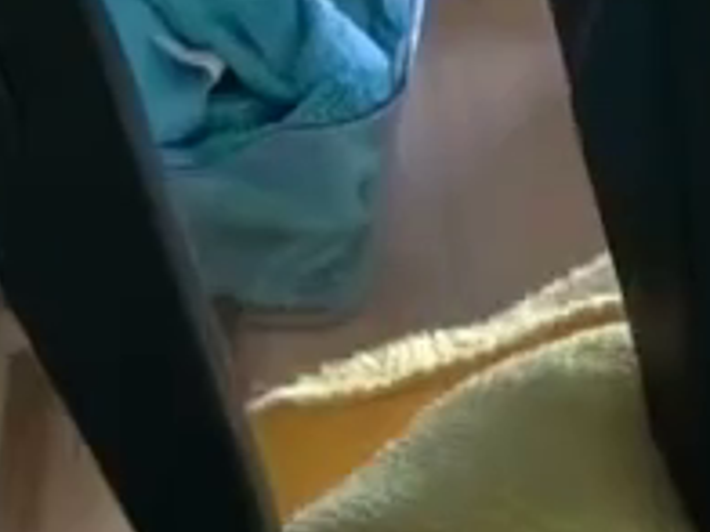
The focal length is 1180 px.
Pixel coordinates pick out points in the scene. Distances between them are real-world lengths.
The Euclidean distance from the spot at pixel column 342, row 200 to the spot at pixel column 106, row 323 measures 32 cm.
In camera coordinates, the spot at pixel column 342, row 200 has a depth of 40 cm.
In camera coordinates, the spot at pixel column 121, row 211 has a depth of 8 cm.
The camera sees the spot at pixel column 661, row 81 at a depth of 9 cm.
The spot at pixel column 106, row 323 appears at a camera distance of 8 cm.
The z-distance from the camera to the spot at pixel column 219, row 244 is 41 cm.
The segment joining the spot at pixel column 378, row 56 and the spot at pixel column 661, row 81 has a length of 31 cm.
